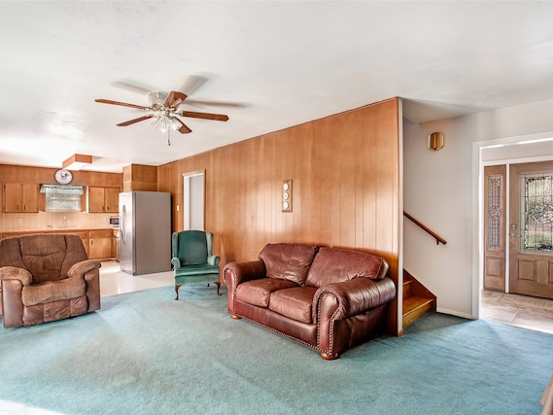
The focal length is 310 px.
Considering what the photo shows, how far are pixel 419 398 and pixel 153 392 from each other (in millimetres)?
1923

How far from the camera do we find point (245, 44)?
2.21 meters

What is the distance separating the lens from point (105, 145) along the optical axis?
5.48 m

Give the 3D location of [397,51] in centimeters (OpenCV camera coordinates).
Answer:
(90, -116, 235)

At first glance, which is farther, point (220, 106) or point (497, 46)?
point (220, 106)

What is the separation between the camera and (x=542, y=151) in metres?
4.79

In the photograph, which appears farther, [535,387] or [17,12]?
[535,387]

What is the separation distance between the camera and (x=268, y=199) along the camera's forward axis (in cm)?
488

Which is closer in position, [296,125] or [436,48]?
[436,48]

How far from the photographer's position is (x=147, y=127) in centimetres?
444

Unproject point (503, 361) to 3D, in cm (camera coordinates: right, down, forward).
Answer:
(201, 136, 284)

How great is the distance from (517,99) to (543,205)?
95.0 inches

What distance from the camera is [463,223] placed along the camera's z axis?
409cm

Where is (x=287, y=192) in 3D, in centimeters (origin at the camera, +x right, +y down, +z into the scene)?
(15, -21, 456)

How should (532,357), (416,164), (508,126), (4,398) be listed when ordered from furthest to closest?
1. (416,164)
2. (508,126)
3. (532,357)
4. (4,398)

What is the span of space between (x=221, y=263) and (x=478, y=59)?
480cm

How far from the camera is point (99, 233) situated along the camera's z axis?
859 cm

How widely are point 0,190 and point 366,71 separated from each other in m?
8.67

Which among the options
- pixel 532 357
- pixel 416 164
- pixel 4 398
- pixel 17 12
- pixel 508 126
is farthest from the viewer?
pixel 416 164

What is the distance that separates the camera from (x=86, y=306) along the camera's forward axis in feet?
13.0

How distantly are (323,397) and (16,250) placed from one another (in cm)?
413

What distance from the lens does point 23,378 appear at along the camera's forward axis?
96.9 inches

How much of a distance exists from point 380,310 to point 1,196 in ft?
28.6
